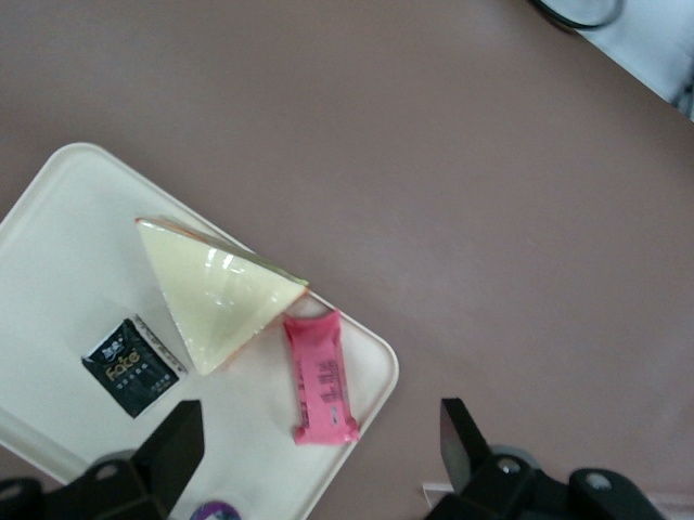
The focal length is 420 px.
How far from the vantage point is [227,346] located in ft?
1.238

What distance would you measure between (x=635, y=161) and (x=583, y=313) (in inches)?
6.55

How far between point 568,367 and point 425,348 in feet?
0.483

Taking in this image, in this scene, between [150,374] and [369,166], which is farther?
[369,166]

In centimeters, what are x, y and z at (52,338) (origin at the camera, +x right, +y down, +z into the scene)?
(-27.9, 7.3, 38.5)

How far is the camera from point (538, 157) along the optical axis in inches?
16.55

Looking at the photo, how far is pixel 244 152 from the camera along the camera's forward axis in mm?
403

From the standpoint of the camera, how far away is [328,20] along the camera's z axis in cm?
41.1

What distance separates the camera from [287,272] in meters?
0.401

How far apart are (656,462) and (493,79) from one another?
420 millimetres

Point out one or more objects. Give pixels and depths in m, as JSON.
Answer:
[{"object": "tray", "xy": [66, 217], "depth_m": 0.390}]

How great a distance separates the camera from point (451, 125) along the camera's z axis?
0.416 metres

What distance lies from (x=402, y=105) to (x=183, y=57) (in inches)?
8.58

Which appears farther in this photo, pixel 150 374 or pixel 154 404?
pixel 154 404

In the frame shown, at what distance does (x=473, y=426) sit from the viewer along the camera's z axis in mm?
118

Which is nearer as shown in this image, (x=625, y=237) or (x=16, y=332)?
(x=16, y=332)

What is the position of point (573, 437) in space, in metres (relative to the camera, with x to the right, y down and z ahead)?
(0.221, 0.177, 0.414)

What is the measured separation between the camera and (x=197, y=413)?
136 mm
